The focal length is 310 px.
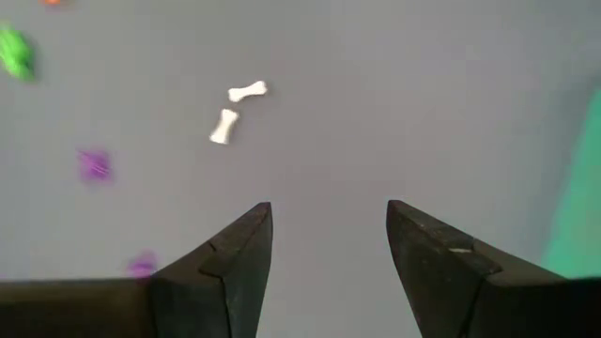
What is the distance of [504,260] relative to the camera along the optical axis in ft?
0.21

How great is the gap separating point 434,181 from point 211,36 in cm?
18.4

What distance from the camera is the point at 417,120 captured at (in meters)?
0.20

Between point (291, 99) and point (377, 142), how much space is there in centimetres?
6.6

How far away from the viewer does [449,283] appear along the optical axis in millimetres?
69

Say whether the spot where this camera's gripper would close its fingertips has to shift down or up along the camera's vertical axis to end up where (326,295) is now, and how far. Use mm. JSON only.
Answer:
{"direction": "down", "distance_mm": 71}

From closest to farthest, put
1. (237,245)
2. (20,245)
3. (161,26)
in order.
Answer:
1. (237,245)
2. (161,26)
3. (20,245)

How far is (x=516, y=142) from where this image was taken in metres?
0.19

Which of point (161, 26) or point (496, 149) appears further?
point (161, 26)

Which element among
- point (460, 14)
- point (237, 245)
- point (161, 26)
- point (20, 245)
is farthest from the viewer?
point (20, 245)

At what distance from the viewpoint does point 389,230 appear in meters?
0.10

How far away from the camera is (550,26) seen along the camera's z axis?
7.34 inches

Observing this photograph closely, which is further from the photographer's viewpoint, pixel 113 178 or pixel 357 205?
pixel 113 178

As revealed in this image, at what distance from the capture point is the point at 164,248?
234 millimetres

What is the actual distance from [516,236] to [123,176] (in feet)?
0.93

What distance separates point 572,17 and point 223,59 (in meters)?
0.22

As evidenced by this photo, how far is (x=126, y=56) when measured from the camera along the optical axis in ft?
0.74

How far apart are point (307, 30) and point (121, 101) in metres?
0.15

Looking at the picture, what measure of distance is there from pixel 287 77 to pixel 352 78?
0.04 meters

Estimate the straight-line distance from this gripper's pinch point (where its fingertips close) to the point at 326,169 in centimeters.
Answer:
10.5

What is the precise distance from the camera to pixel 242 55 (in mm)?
214

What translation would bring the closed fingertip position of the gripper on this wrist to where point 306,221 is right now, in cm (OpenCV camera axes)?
(-0.6, 1.8, 10.7)

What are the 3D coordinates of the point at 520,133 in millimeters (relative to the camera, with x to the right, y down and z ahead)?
(141, -23, 193)

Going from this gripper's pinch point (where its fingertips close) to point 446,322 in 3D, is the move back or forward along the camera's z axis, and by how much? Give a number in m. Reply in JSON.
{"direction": "back", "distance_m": 0.039}

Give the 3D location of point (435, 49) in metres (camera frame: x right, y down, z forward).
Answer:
(0.088, -0.078, 0.196)

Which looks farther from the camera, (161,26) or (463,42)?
(161,26)

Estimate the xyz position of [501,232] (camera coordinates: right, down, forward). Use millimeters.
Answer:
(133, 41, 199)
